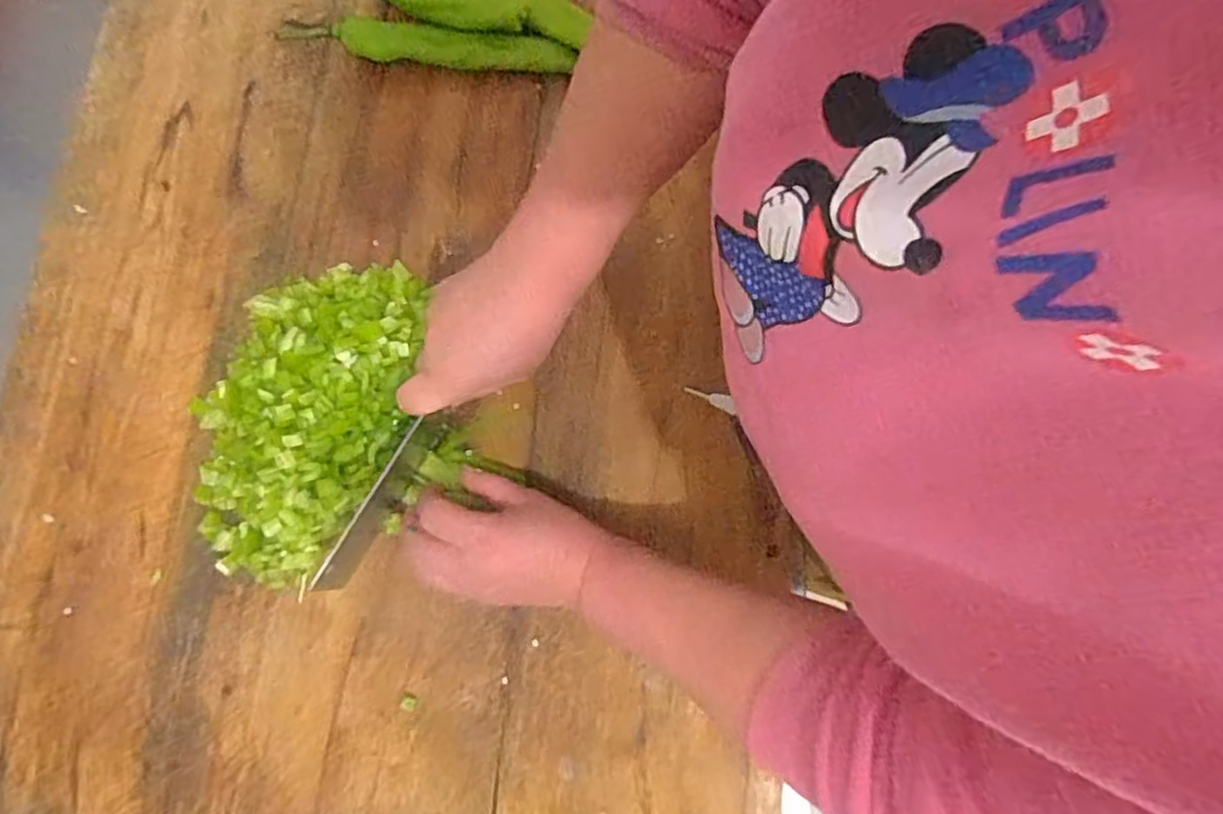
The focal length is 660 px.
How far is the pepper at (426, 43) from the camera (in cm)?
53.3
